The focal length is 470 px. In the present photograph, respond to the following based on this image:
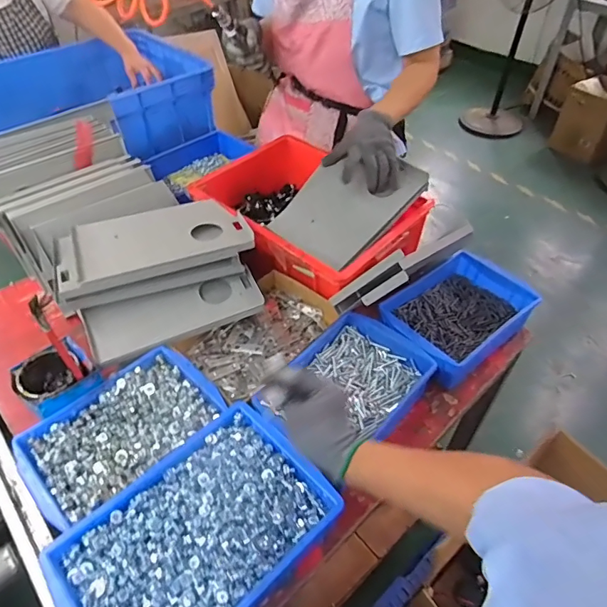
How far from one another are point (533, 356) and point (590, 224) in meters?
0.924

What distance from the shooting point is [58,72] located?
1368 millimetres

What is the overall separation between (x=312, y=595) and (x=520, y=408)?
3.562ft

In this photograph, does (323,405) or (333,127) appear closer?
(323,405)

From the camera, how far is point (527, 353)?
176.9 centimetres

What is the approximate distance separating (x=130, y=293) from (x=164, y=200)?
25.5 cm

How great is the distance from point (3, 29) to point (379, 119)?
106.3 centimetres

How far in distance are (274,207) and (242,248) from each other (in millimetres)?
252

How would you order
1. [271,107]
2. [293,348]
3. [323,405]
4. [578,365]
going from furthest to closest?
[578,365] → [271,107] → [293,348] → [323,405]

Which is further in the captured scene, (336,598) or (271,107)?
(271,107)

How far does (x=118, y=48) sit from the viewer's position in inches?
52.26

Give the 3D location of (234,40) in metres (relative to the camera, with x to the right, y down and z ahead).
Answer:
(-0.143, -0.547, 0.970)

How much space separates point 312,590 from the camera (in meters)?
1.049

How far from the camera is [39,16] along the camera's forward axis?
1284 mm

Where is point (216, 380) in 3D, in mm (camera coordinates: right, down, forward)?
(-140, 123, 751)

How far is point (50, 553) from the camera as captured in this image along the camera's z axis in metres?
0.520

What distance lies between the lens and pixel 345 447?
0.531 meters

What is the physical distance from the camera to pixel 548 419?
170.6 cm

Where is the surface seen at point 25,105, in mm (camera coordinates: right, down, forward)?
(-810, -577, 1357)

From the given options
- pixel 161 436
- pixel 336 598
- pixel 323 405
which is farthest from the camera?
pixel 336 598

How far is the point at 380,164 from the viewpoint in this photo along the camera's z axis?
862mm

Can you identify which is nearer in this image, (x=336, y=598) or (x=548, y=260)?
(x=336, y=598)

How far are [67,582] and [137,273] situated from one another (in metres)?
0.425
